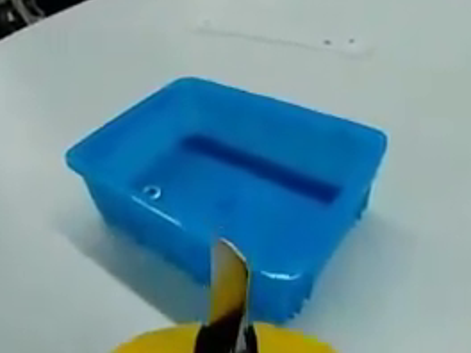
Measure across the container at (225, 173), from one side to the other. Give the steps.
Real size ≈ 12.6 cm
Opposite edges: (166, 258), (268, 97)
Apparent size = √((268 − 166)² + (258 − 97)²) = 191 px
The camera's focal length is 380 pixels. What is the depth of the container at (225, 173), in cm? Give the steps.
Distance = focal length × real size / apparent size = 380 × 12.6 / 191 = 25.1 cm
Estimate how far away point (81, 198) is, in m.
0.272
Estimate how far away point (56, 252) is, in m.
0.230
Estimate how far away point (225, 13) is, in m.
0.614
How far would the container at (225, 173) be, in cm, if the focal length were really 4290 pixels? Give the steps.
Distance = focal length × real size / apparent size = 4290 × 12.6 / 191 = 283.0 cm
